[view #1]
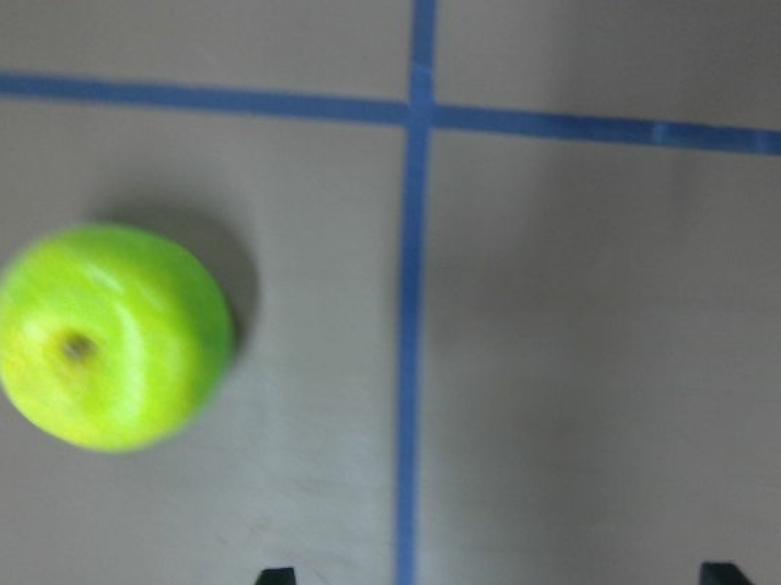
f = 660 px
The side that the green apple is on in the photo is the left.
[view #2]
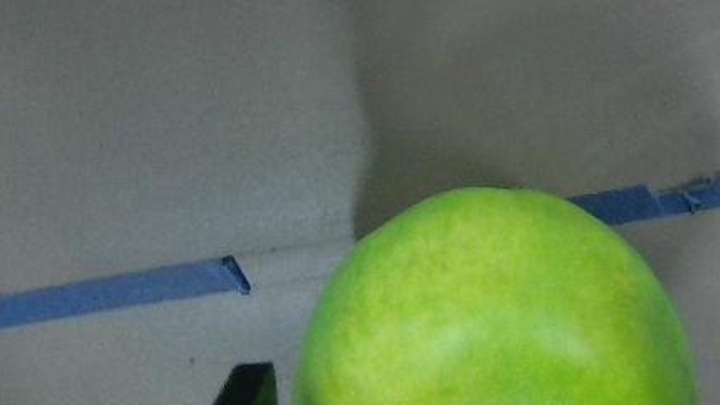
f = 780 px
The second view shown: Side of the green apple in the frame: right.
